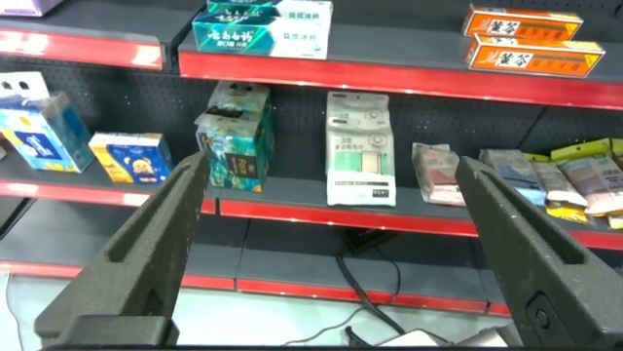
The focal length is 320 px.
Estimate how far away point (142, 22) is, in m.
0.534
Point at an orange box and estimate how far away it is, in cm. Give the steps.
Location: (490, 20)
Edge pixels: (465, 19), (579, 26)
Span in pixels = sqrt((579 - 465)^2 + (26 - 19)^2) = 114 px
True span ≈ 19.6 cm
Distance = focal length * true span / span in pixels = 320 * 19.6 / 114 = 55.0 cm
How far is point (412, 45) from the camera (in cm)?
55.4
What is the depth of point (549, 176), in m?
0.889
